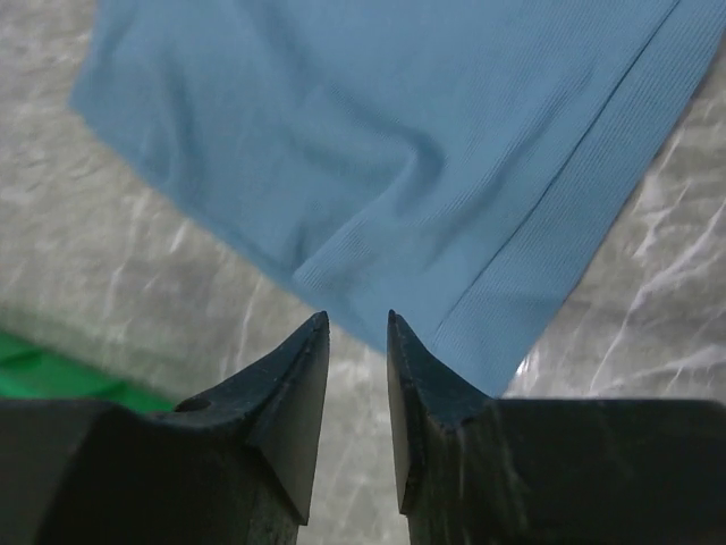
### Quick sanity check: is the green basket at (34, 371) closer than 0.27 meters to the end effector tips?
no

### Estimate how much forward motion is left before the fingertips draw even with the ribbed teal cloth at (427, 159). Answer in a sentence.
The remaining forward travel before the fingers are even with the ribbed teal cloth at (427, 159) is 0.100 meters.

### What lateral correction lines the TCP up with the ribbed teal cloth at (427, 159)? Answer in a sentence.
The left/right displacement of the ribbed teal cloth at (427, 159) relative to the tool tip is 0.031 meters right.

